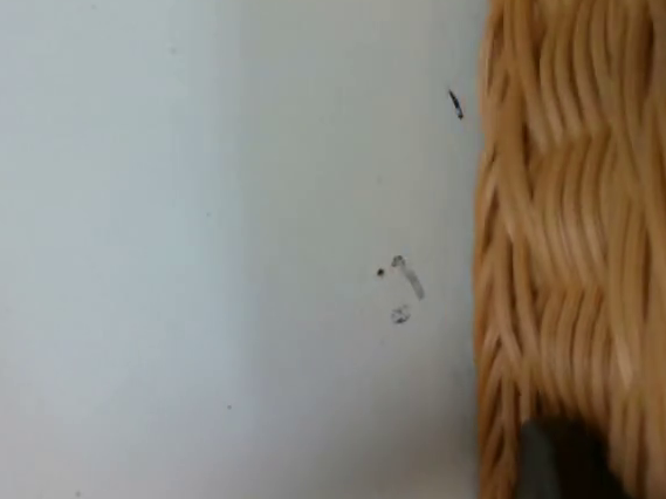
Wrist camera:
I'd like to know the distance between point (402, 284) and point (473, 471). Report lengths in inches. Tell me briefly.

Taking depth into account, point (402, 284) and point (473, 471) are 1.6 inches apart.

What's the z-distance of point (473, 471) from the camera, in inches? Tell me briefly.

The depth of point (473, 471) is 5.7 inches.

Give me the range from the camera to point (15, 233). Report lengths in inches. Tell me briefly.

Point (15, 233) is at a depth of 4.8 inches.

closest to cam between point (89, 404) and point (427, 466)? Tell me briefly.

Of point (89, 404) and point (427, 466), the one in front from the camera's view is point (89, 404).

How far off is point (89, 404) from point (483, 344), in inches? Tell me briefly.

From point (483, 344) to point (89, 404) it is 2.8 inches.

Point (402, 284) — depth, in inches? Tell me briefly.

Point (402, 284) has a depth from the camera of 5.8 inches.

If I'm looking through this camera, how far away is point (155, 419), in inches? Tell me briefly.

Point (155, 419) is at a depth of 5.1 inches.

